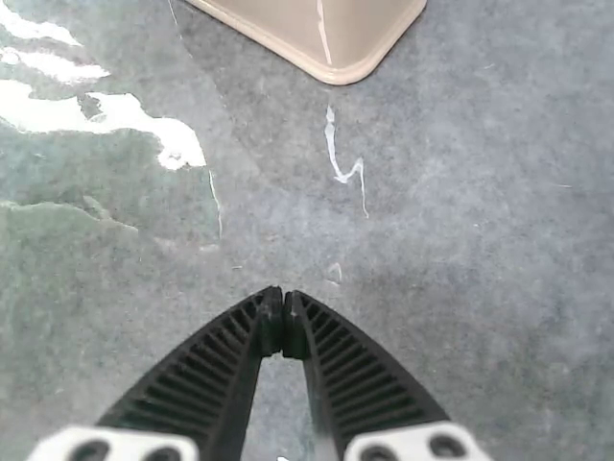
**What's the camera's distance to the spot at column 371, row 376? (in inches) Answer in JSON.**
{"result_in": 3.7}

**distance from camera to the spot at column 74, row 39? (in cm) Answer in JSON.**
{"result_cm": 23.4}

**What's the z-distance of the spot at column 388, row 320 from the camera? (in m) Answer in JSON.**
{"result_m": 0.168}

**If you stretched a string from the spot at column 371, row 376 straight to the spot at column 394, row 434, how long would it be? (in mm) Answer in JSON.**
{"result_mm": 18}

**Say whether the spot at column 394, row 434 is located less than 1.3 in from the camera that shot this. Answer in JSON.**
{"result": false}

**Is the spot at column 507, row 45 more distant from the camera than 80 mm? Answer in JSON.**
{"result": true}

